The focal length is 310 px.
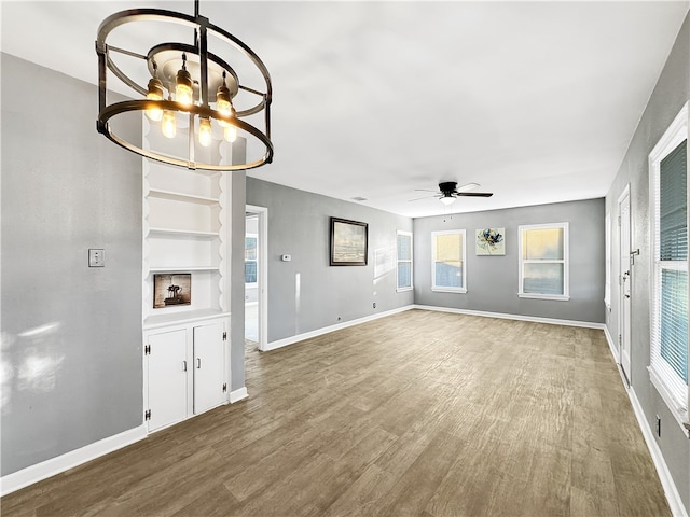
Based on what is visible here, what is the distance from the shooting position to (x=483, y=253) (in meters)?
7.29

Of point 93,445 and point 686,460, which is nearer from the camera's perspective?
point 686,460

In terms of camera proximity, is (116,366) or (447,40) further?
(116,366)

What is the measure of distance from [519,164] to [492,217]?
3531mm

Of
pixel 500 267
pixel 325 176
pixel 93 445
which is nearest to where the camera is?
pixel 93 445

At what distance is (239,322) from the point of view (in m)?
3.11

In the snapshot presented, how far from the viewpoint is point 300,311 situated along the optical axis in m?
5.28

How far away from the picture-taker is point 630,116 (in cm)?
262

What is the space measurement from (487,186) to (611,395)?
3217mm

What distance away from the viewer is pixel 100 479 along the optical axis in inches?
77.9

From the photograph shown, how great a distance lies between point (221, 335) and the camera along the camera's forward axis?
295 cm

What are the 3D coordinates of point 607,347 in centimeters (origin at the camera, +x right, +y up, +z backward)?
(400, -136, -473)

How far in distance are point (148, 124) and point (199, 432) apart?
99.0 inches

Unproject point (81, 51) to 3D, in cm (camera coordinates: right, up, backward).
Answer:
(-160, 126, -188)

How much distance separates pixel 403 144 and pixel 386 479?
2927 mm

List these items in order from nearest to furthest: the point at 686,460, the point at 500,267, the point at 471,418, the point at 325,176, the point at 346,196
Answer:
the point at 686,460 → the point at 471,418 → the point at 325,176 → the point at 346,196 → the point at 500,267

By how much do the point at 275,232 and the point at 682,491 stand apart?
4.63 metres

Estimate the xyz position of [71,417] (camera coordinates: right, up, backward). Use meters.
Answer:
(-1.86, -1.08, -2.11)

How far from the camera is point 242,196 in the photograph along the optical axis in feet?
10.2

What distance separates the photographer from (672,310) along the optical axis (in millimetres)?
1937

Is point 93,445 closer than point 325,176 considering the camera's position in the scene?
Yes

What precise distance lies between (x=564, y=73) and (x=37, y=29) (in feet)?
10.3

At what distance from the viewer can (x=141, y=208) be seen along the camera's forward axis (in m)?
2.46
